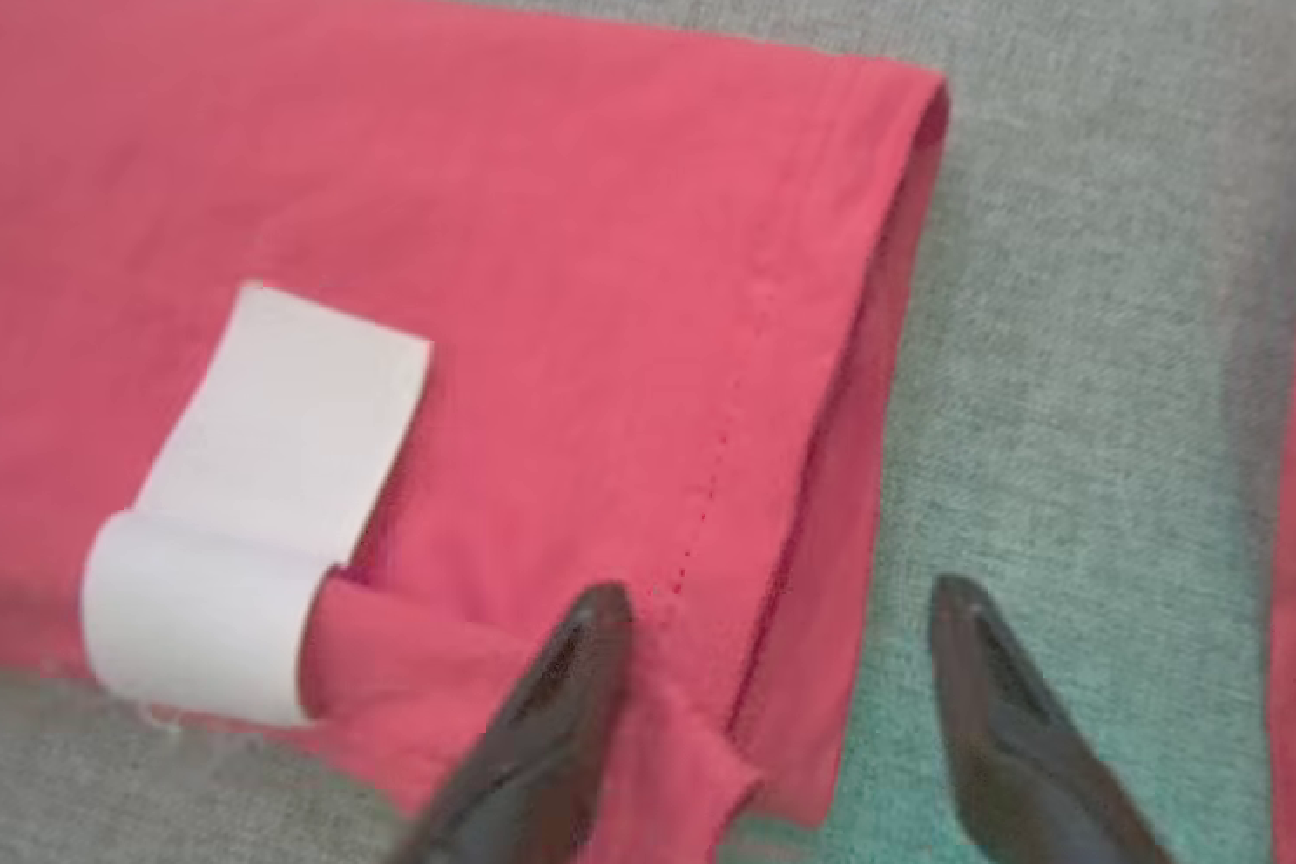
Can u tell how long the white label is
around 5.9 centimeters
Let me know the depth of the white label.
Roughly 11.7 centimeters.
